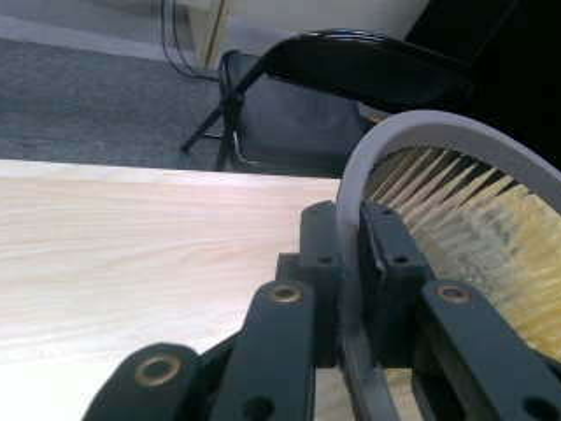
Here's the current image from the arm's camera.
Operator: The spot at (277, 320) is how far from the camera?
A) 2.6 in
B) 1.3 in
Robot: A)
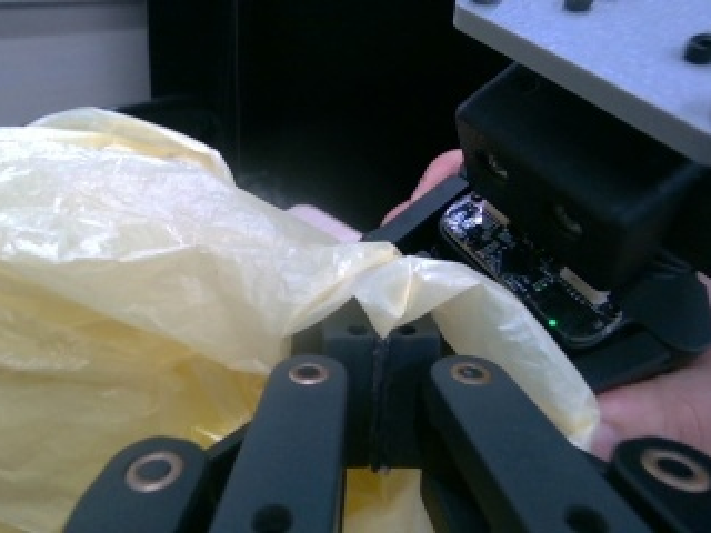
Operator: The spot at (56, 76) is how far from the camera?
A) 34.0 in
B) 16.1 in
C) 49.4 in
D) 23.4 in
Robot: C)
